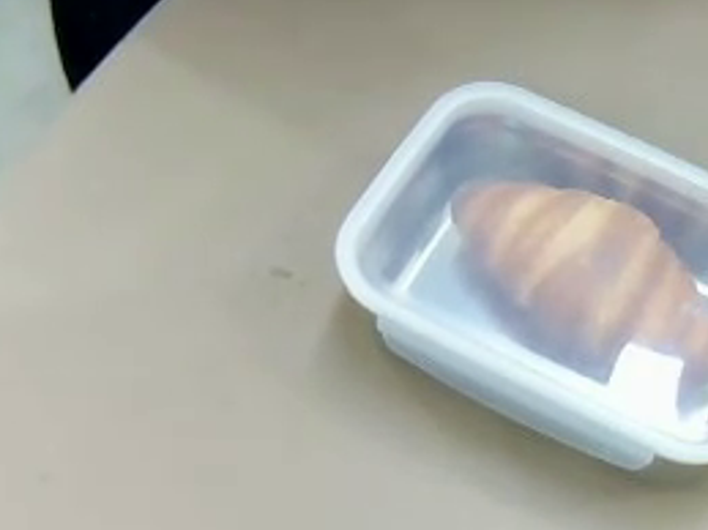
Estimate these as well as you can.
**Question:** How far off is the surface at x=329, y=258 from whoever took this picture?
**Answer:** 485 millimetres

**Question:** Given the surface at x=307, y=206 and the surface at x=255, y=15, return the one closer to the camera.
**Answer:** the surface at x=307, y=206

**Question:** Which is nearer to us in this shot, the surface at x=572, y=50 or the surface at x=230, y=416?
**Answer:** the surface at x=230, y=416

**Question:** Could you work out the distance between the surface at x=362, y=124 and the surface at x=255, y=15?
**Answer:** 109 millimetres

